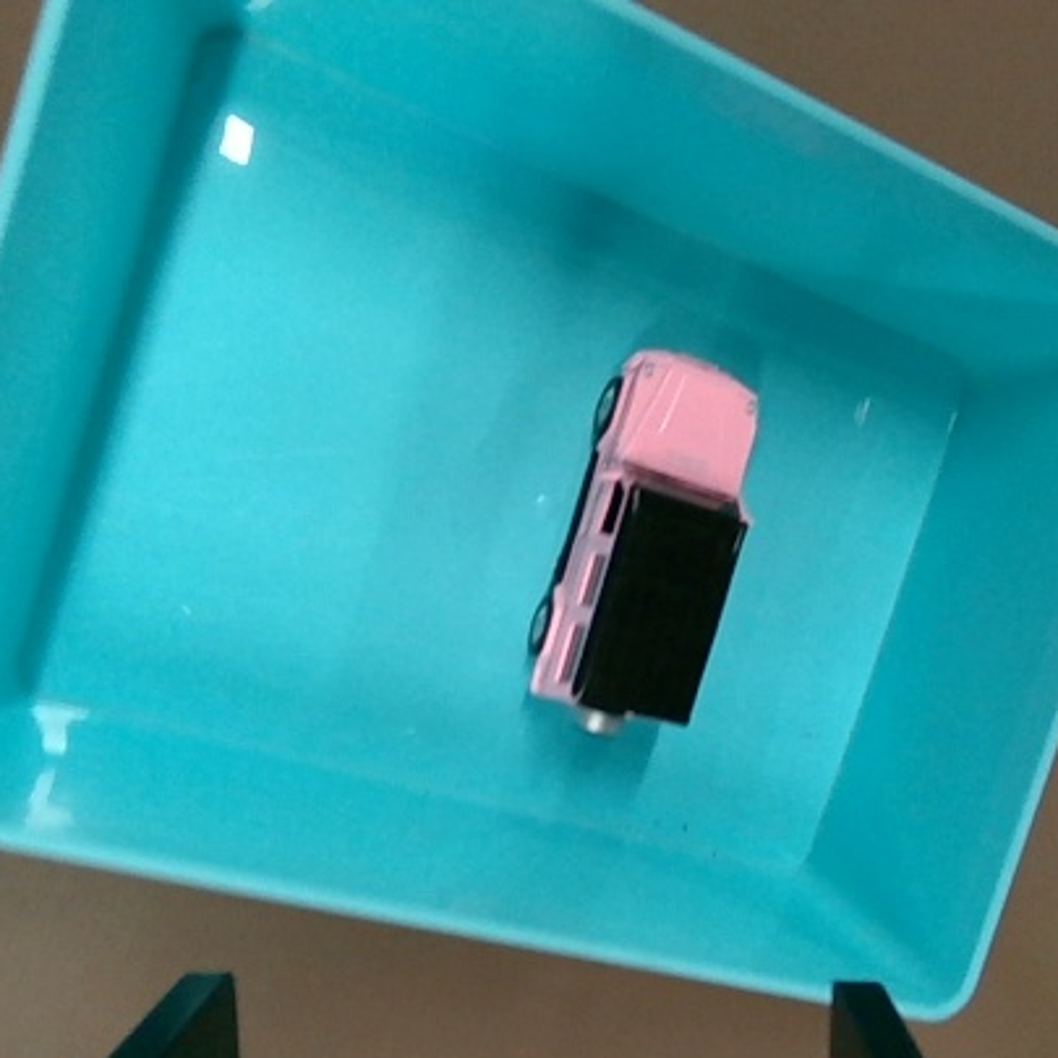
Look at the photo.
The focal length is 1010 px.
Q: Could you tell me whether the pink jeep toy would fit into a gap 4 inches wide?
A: yes
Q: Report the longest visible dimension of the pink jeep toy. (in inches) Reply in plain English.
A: I'd put the pink jeep toy at 5.2 inches.
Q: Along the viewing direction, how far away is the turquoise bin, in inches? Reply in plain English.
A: That's 13.1 inches.
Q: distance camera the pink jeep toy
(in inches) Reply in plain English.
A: Its depth is about 13.1 inches.
